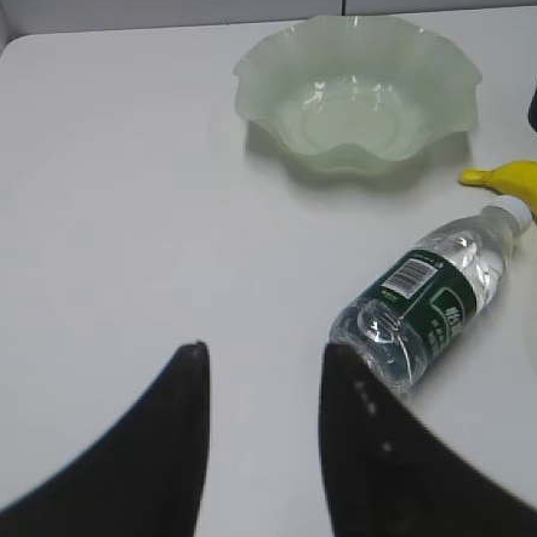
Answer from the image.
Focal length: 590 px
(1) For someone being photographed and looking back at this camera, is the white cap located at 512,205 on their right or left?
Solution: Left
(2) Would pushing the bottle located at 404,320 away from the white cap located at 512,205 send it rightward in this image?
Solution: No
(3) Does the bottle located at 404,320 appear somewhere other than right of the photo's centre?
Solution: No
